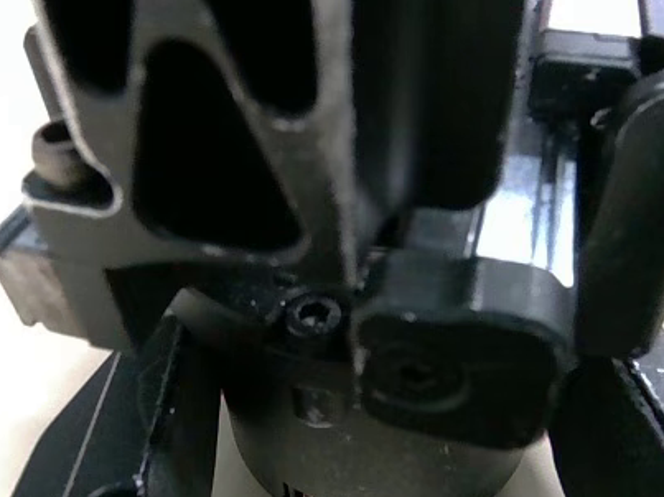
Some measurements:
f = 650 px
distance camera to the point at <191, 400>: 73 mm
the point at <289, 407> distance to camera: 69 mm
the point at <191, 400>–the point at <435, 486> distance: 30 mm
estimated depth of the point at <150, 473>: 60 mm
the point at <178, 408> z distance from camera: 68 mm
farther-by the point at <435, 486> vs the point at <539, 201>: 22 mm
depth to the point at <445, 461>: 73 mm
